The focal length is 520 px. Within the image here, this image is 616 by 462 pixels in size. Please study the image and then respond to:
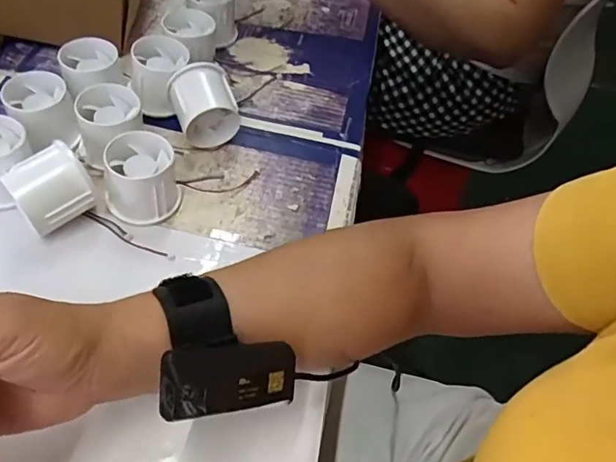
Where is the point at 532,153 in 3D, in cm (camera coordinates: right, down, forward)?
(36.5, -12.8, 89.7)

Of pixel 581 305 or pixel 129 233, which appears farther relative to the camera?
pixel 129 233

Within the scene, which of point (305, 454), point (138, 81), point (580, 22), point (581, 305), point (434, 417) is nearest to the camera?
point (581, 305)

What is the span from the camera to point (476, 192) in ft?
2.880

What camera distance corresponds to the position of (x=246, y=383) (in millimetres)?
253

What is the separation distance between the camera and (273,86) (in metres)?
0.517

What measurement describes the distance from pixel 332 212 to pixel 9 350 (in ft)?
0.900

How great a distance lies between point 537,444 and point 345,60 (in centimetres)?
43.3

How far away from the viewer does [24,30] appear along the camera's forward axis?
1.593 feet

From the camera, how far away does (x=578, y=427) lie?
0.230 meters

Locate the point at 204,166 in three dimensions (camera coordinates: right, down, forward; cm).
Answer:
(-9.0, -5.5, 44.2)

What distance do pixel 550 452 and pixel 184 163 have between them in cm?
33.0

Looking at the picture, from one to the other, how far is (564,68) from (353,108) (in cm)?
38.1

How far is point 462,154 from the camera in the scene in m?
0.870

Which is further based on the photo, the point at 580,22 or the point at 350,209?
the point at 580,22

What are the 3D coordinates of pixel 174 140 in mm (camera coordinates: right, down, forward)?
(-121, -82, 456)

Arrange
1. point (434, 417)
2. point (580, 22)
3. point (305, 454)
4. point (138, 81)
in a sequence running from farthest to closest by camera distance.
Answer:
point (580, 22)
point (434, 417)
point (138, 81)
point (305, 454)

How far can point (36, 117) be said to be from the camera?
391 millimetres

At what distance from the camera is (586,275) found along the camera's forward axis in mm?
256

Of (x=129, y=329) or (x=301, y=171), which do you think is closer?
(x=129, y=329)

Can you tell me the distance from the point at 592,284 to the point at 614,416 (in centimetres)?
6.0

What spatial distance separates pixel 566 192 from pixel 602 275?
0.051 metres

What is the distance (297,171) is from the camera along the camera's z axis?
455mm
